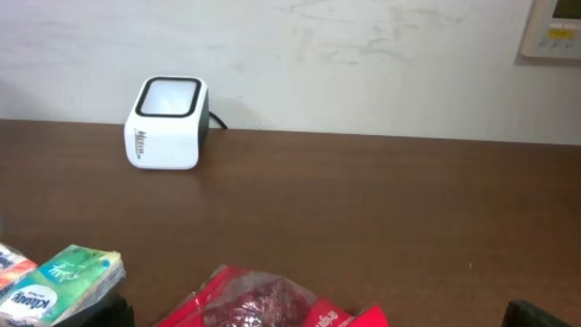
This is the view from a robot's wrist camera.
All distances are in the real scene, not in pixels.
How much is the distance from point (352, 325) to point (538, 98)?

52.8 centimeters

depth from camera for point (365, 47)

56.5 centimeters

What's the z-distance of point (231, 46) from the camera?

57.8 centimeters

